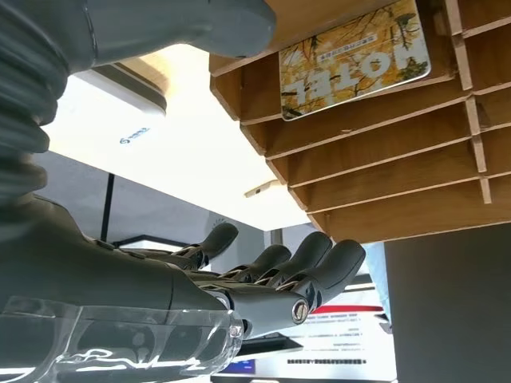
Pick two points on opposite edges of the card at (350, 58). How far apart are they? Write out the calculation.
True size: about 5.4 cm
Opposite edges: (279, 83), (423, 34)
Size in pixels = sqrt((423 - 279)^2 + (83 - 34)^2) = 152 px
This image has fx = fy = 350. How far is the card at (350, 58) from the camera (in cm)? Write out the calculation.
Distance from the camera = focal length * true size / size in pixels = 350 * 5.4 / 152 = 12.4 cm
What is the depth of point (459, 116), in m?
0.17
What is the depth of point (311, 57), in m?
0.14
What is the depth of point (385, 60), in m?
0.12
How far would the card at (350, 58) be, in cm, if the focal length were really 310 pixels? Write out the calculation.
Distance from the camera = focal length * true size / size in pixels = 310 * 5.4 / 152 = 11.0 cm
